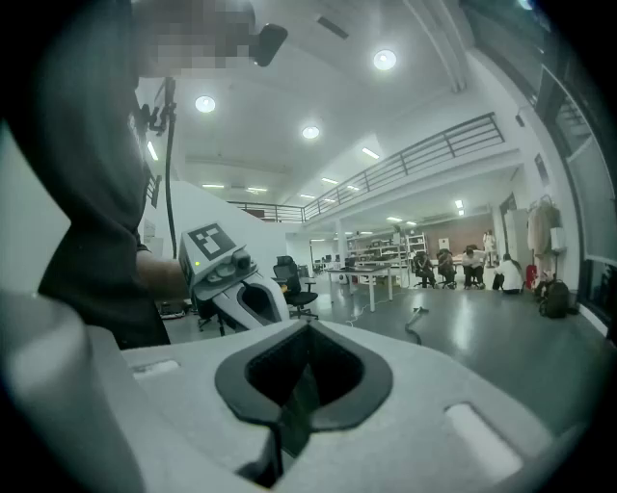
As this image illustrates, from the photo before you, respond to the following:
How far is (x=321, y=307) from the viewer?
9.096 ft

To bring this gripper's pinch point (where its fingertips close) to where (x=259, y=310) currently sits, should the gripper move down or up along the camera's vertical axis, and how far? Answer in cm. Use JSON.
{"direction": "down", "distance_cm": 4.8}

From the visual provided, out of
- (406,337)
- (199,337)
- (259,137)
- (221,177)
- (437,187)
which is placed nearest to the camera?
(406,337)

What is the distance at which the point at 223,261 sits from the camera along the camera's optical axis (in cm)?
18.1

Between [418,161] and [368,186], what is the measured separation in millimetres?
1535

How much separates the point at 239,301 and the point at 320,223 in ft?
17.993

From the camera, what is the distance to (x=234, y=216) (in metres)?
3.727

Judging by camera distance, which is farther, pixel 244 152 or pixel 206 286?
pixel 244 152

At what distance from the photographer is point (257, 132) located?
3732 mm

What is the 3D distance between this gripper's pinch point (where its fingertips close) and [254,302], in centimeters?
13.3

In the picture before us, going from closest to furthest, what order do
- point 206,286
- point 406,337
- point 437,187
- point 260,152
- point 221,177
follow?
point 206,286, point 406,337, point 437,187, point 260,152, point 221,177

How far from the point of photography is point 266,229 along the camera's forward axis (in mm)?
4396

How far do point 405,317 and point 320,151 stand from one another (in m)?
5.553

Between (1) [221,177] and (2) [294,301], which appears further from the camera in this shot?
(1) [221,177]

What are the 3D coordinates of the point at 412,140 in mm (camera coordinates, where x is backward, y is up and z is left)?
(-2803, 2729, -2627)

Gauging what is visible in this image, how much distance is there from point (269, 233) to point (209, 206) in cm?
188.6

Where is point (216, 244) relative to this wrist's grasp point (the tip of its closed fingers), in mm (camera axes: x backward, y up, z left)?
(-82, 55, 129)

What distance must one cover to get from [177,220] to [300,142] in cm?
437.2

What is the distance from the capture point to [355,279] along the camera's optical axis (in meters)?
4.624

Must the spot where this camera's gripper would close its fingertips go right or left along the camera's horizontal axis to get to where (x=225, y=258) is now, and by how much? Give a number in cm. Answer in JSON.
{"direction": "left", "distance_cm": 11.0}

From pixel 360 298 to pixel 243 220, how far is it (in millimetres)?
3666

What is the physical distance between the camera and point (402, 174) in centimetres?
311.5

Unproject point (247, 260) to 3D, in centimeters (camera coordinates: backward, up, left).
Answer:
(-19.4, -2.1, 8.9)

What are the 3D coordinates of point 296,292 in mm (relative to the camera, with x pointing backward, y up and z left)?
(-2349, -785, 235)

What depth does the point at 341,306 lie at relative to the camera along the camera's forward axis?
2.690 m

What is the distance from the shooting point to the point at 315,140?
13.969 ft

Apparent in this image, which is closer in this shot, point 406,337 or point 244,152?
point 406,337
